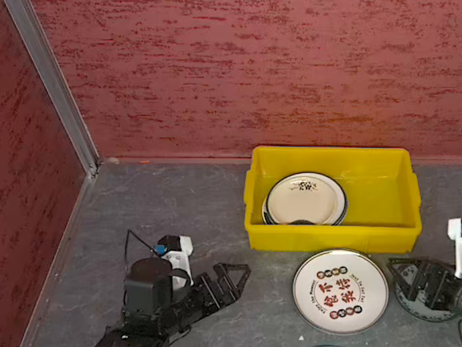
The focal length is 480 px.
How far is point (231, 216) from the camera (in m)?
1.138
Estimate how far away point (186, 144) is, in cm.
124.6
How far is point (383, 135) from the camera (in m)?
1.225
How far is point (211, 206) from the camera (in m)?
1.157
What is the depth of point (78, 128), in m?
1.174
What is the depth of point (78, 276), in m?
1.038
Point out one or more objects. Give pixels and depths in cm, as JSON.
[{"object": "cream plate dark brush mark", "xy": [295, 197], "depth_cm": 111.2}, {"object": "yellow plastic bin", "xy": [383, 197], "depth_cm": 115.0}]
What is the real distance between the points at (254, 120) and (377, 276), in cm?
48.2
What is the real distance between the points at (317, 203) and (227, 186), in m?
0.250
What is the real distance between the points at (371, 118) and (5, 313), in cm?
88.3
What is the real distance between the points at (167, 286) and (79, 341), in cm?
37.2
